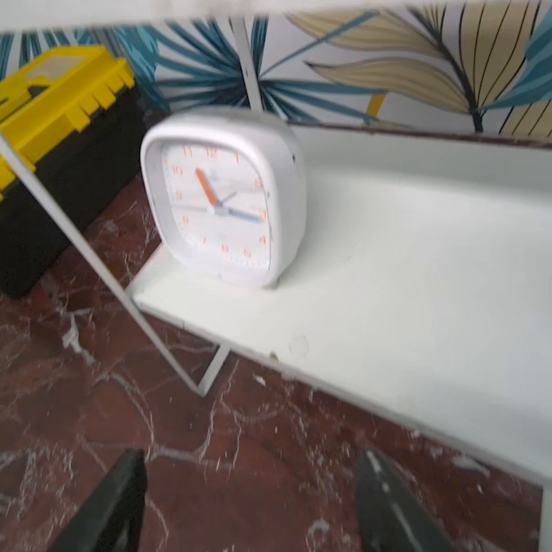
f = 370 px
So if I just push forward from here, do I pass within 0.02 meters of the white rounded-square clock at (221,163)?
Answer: Nope
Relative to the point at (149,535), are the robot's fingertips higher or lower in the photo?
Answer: Higher
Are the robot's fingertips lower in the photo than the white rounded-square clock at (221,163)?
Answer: Yep
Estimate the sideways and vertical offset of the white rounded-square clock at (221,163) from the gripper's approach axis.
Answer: Left: 0.016 meters; up: 0.039 meters
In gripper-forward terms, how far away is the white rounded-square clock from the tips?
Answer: Around 0.136 meters
